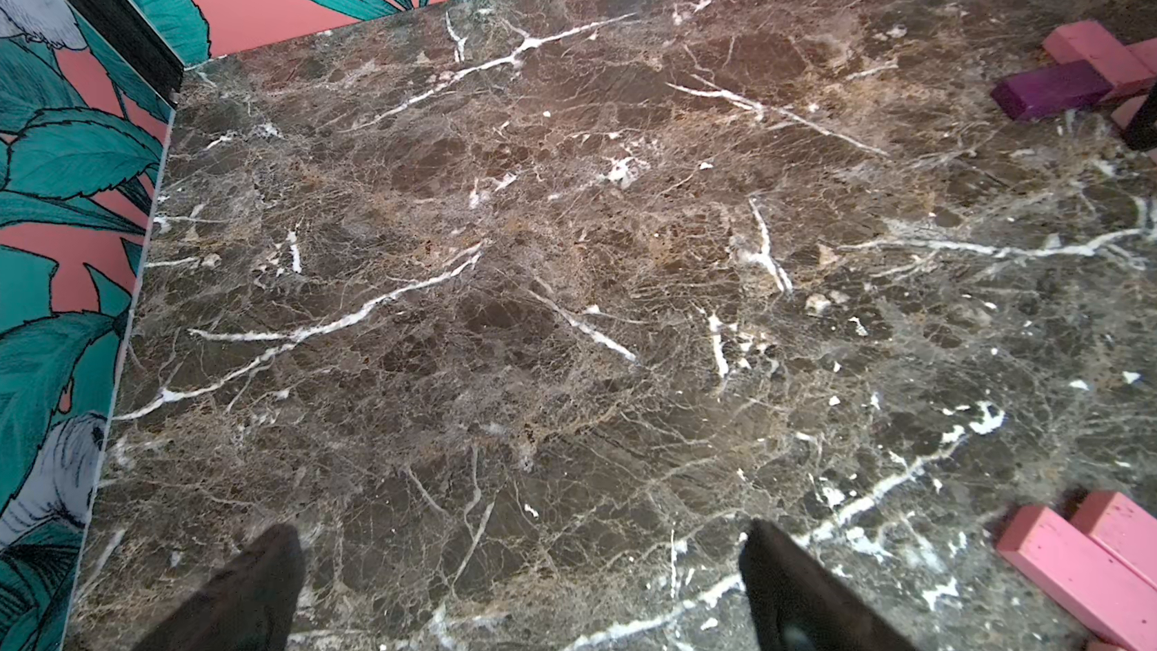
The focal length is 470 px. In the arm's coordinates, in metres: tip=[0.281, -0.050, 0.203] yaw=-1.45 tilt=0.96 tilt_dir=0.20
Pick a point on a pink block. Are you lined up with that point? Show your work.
Pink block: at (1056, 557)
Where the gripper would land if lowered straight down: (557, 548)
Gap right in the picture ≈ 0.239 m
Gap up in the picture ≈ -0.004 m
Picture right, in the arm's axes = (cos(yaw), sin(yaw)) = (cos(-1.45), sin(-1.45)) = (0.121, -0.993)
Picture up, in the arm's axes = (-sin(yaw), cos(yaw)) = (0.993, 0.121)
Move = gap right * picture right + gap up * picture up = 0.239 * (0.121, -0.993) + (-0.004) * (0.993, 0.121) = (0.025, -0.238) m
New position = tip + move = (0.281, -0.050) + (0.025, -0.238) = (0.306, -0.288) m
Distance to move = sqrt(0.025^2 + (-0.238)^2) = 0.239 m
Lined up (within 0.02 m)? 0.239 >= 0.02, so no
